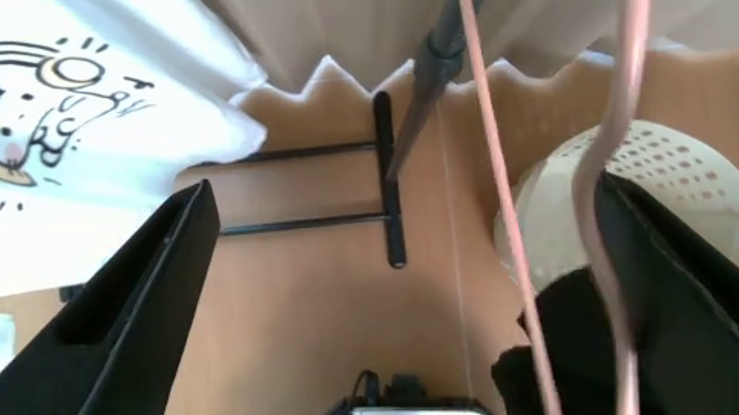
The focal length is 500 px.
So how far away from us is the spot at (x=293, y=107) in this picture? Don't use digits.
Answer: One hundred twenty centimetres
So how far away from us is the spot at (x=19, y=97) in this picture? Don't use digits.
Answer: Forty-one centimetres
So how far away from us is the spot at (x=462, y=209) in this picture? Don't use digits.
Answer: One hundred seventeen centimetres
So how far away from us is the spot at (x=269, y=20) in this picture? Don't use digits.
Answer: Seventy-six centimetres
